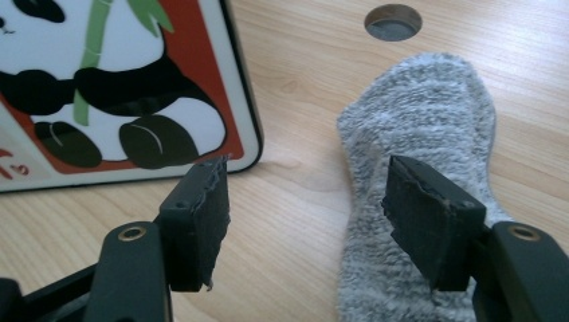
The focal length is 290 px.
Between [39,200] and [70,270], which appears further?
[39,200]

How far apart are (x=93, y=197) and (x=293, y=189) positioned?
6.12 inches

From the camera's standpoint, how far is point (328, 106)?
0.747 feet

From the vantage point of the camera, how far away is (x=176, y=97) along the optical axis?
0.574 ft

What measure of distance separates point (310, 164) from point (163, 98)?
105mm

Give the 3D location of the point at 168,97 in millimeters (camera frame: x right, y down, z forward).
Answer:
(-69, -39, 175)

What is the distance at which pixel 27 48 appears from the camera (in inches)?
6.00

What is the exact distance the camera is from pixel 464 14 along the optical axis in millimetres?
249

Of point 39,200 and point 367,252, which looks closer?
point 367,252

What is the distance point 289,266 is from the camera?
17.8 cm

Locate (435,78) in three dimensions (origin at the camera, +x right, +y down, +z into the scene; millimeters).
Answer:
(74, -40, 140)

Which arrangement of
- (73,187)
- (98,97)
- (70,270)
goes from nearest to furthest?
(98,97) → (70,270) → (73,187)

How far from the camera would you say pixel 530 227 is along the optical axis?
0.065 metres

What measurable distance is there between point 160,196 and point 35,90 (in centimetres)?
9.8

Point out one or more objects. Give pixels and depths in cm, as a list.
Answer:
- sock (416, 134): 13.3 cm

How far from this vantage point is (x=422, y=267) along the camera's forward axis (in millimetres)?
80

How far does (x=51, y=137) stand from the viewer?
0.192 meters

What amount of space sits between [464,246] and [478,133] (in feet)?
0.390
